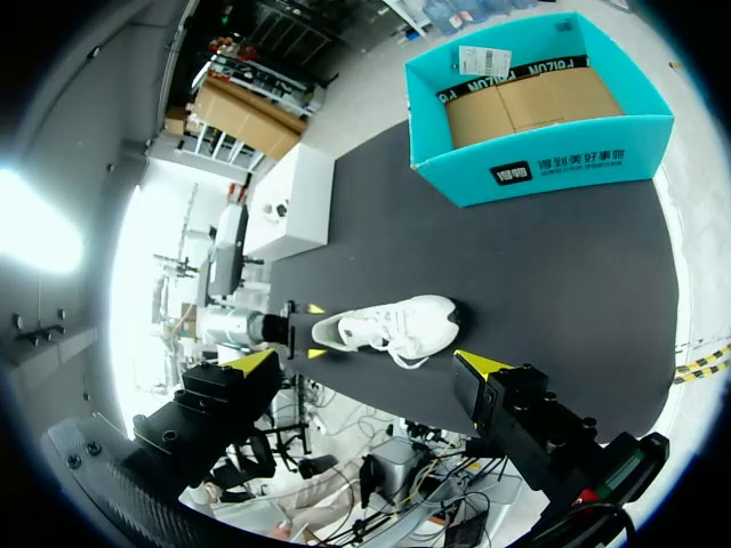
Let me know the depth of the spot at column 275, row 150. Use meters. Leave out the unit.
3.255
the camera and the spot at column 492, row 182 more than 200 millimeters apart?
yes
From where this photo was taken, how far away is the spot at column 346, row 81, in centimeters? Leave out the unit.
251.0
